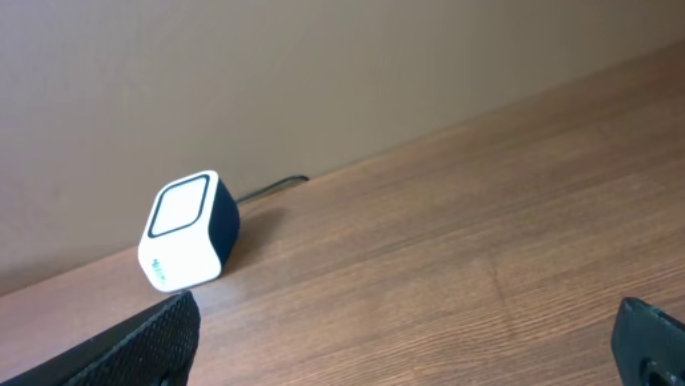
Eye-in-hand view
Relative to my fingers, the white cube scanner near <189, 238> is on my left.
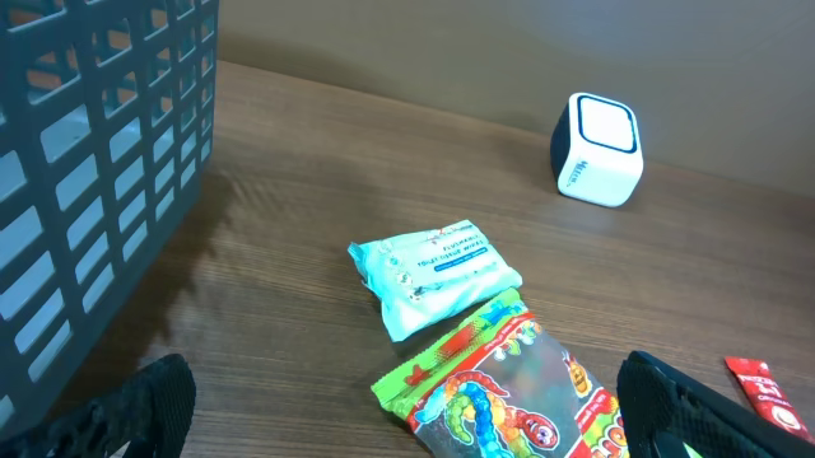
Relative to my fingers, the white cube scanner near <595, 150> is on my right.
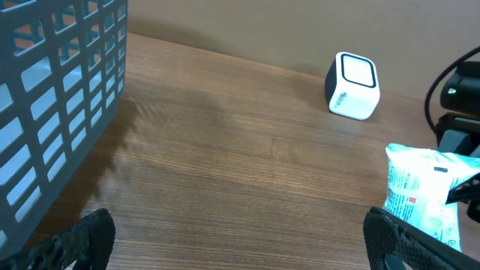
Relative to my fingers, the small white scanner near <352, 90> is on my right.
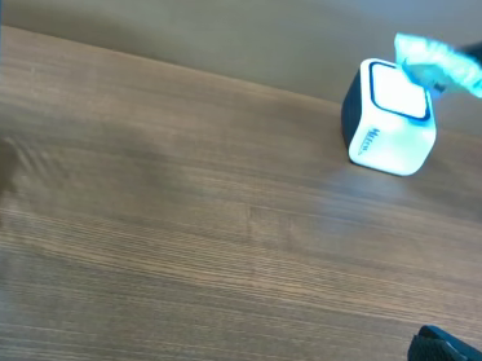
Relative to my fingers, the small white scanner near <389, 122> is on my right.
